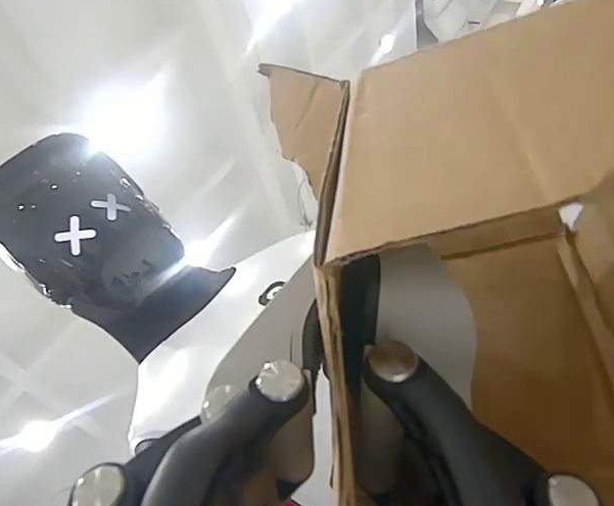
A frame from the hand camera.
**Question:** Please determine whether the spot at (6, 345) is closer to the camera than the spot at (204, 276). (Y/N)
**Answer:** N

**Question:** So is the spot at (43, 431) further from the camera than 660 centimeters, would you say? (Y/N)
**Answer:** N

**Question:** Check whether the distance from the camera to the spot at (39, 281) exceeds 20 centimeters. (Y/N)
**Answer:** Y

